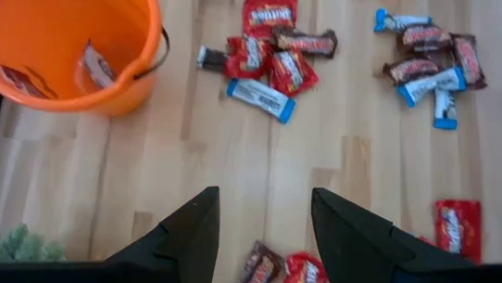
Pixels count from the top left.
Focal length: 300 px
What is the depth gap between the gripper fingertips and the small green plant at pixel (19, 247), along the approach direction only in centimetres?
13.4cm
What is the depth gap between the gripper fingertips and the red packet at pixel (458, 222), along the approach direction only in centimetres?
24.8cm
What is the depth gap between the gripper fingertips and the orange bucket at pixel (63, 32), along the approach direction only in centimetres?
27.7cm
Tell me whether the hand should shift up or down, as the wrist camera sees it, to point at the small green plant at pixel (19, 247).
down
Looking at the image, how far left or right of the fingertips is the small green plant at pixel (19, 247) in centimetres?
21.8cm to the left
What's the horizontal offset of the orange bucket at pixel (63, 32) from the tool tip in this view in centimetres?
21.8cm to the left
